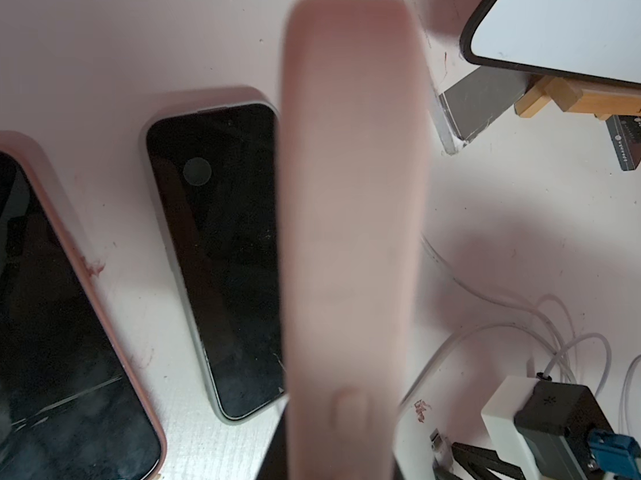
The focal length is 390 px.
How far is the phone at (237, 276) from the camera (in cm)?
19.0
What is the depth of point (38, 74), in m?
0.166
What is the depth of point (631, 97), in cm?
35.5
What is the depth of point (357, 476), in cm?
4.8
